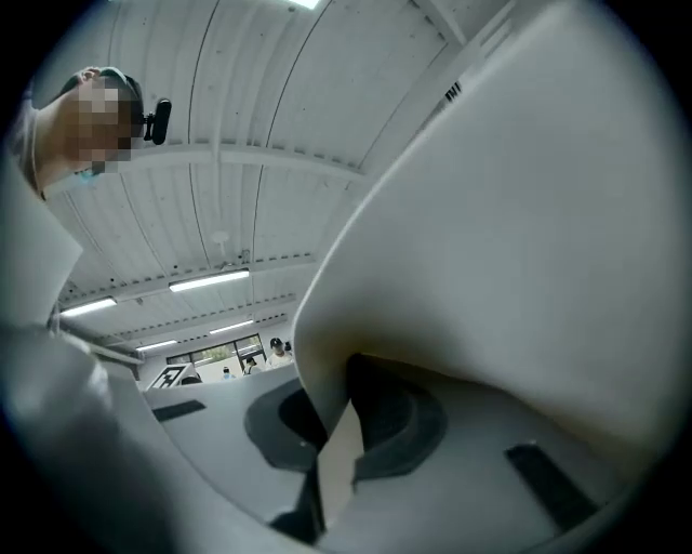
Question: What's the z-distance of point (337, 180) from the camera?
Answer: 2.08 m

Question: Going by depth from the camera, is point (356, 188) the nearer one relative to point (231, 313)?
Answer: yes

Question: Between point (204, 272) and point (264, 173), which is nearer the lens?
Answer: point (264, 173)

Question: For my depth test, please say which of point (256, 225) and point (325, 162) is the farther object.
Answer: point (256, 225)

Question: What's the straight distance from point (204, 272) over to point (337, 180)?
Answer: 2.63 m

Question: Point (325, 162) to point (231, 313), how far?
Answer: 4.48 m

